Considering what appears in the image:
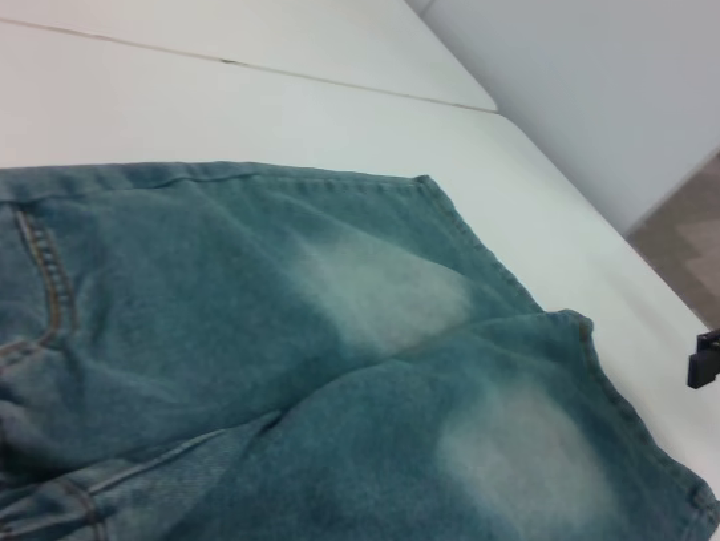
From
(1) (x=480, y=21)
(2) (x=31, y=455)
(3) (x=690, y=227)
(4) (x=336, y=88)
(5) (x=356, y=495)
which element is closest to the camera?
(2) (x=31, y=455)

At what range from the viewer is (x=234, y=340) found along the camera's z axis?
14.78 inches

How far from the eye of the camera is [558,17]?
955 mm

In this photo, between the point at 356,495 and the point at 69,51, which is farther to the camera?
the point at 69,51

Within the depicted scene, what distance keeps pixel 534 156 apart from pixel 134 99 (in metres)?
0.55

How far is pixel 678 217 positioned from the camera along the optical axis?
4162mm

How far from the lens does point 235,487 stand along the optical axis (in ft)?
0.96

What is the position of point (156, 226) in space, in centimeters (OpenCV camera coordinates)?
(-10.0, -2.1, 39.7)

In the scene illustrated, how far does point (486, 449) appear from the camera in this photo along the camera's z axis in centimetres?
42.9

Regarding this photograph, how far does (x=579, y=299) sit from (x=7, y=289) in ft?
1.64

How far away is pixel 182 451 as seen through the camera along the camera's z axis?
0.28 m

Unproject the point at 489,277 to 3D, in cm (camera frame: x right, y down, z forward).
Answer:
(9.7, 0.5, 60.4)

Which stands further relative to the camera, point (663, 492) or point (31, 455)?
point (663, 492)

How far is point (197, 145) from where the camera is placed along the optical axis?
1.594ft

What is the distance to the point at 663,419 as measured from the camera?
62.4 cm

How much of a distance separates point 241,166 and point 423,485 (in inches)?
8.73

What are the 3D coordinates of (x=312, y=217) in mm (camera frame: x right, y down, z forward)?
(-29, -33, 505)

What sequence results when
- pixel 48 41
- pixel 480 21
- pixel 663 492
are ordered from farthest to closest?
pixel 480 21
pixel 663 492
pixel 48 41

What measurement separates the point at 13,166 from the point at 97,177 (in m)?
0.04

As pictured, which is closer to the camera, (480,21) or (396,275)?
(396,275)

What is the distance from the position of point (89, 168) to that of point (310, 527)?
20.5cm

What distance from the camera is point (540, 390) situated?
0.52 metres

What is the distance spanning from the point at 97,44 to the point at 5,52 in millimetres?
74
